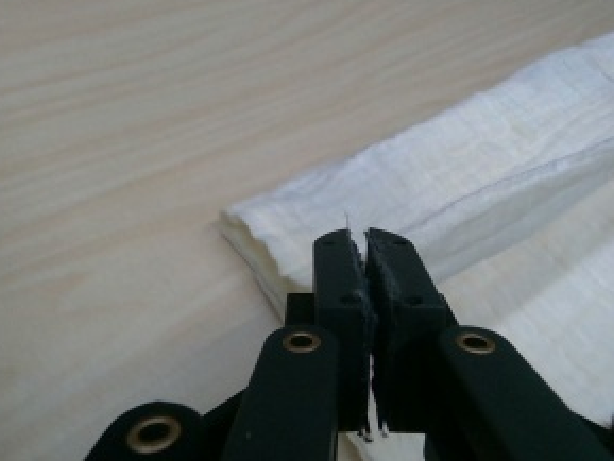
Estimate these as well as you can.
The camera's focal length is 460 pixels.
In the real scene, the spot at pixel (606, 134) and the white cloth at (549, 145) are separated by 3.7 cm, point to point.
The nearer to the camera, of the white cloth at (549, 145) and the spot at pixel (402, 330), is the spot at pixel (402, 330).
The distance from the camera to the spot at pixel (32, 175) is 19.0 cm.
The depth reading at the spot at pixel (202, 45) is 25.6 cm.
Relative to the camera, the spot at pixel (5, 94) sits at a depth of 21.7 cm.
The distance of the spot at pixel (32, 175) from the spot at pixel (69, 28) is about 10.9 cm.
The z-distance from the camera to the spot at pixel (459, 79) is 26.1 cm.
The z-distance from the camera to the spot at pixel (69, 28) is 25.4 cm.
